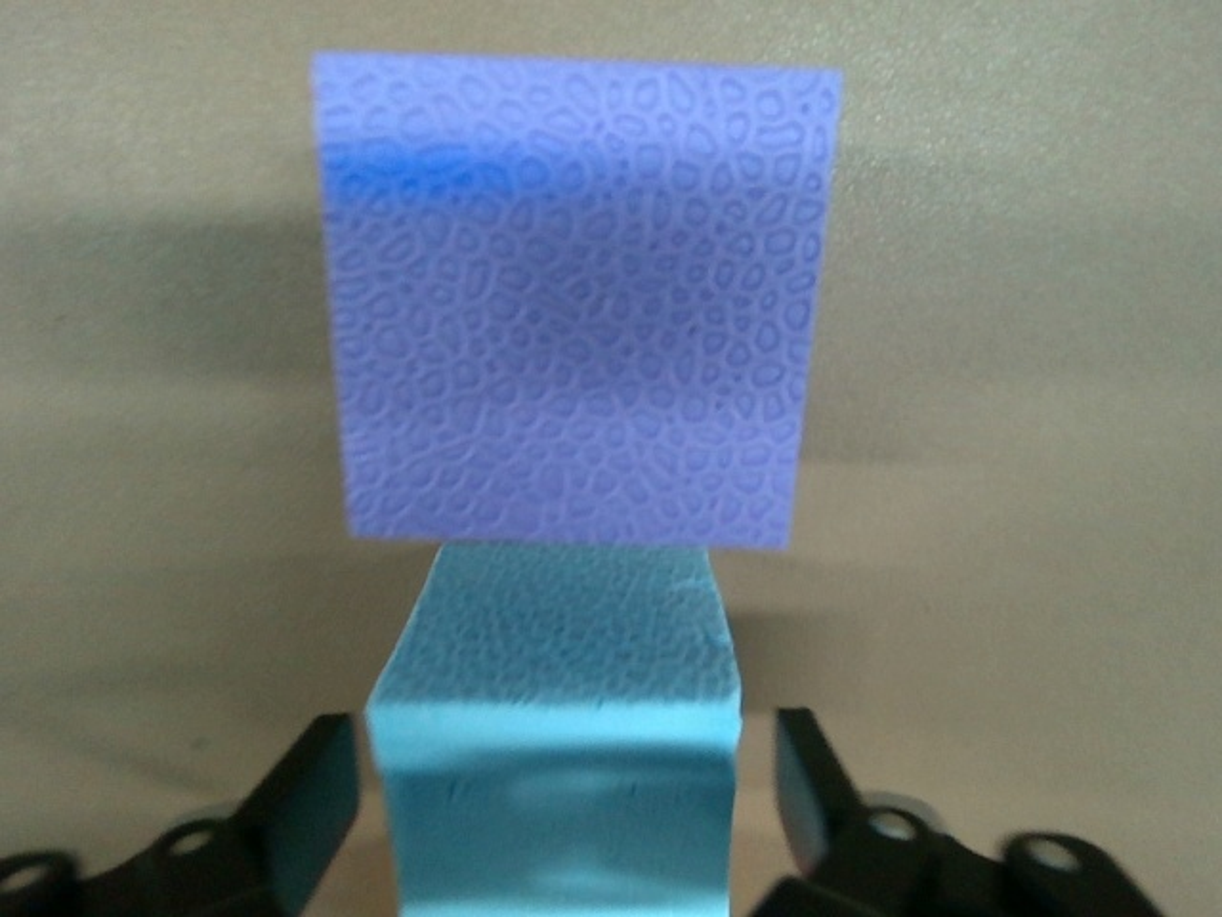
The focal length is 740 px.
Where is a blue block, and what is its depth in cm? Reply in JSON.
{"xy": [554, 736], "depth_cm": 11.4}
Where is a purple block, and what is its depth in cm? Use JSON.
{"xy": [573, 304], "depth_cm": 9.1}
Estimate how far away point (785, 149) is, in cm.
8.5
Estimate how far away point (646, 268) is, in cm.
9.0
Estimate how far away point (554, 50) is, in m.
0.13
